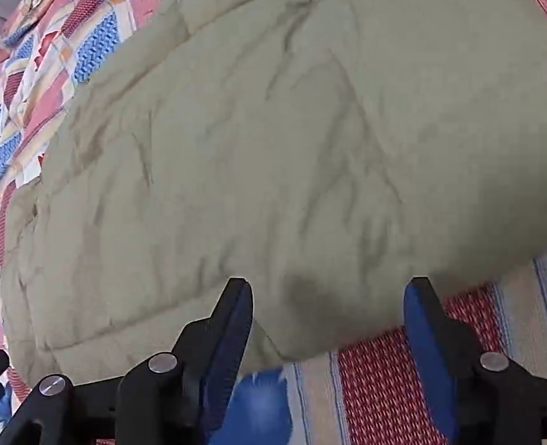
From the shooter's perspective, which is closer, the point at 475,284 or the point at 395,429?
the point at 475,284

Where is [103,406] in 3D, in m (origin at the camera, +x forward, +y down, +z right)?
(0.073, 0.041, -0.038)

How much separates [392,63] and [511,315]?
0.13 metres

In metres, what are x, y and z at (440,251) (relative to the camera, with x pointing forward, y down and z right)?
(0.133, 0.011, 0.061)

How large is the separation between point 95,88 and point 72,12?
0.30m

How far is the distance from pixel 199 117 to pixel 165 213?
5.4 centimetres

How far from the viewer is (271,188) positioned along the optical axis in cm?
16.7

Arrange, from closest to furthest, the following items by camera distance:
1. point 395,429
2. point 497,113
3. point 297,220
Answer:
point 497,113, point 297,220, point 395,429

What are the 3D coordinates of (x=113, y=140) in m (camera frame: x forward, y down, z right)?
(0.248, -0.054, -0.111)

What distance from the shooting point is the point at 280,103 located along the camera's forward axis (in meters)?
0.18

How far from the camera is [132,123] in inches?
9.45

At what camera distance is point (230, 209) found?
17.5 centimetres

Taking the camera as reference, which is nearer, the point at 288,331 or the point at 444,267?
the point at 444,267

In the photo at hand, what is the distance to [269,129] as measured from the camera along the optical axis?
176 mm

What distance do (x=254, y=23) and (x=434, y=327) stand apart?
0.19 meters

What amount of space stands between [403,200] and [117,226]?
0.17 metres

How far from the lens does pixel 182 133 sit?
0.679 feet

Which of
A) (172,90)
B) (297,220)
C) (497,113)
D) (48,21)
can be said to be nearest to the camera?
(497,113)

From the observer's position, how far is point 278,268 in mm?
158

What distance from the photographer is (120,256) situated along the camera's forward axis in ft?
0.71

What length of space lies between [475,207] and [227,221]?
0.344 ft

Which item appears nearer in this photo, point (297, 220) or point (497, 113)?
point (497, 113)

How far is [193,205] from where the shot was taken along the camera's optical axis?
0.620 feet
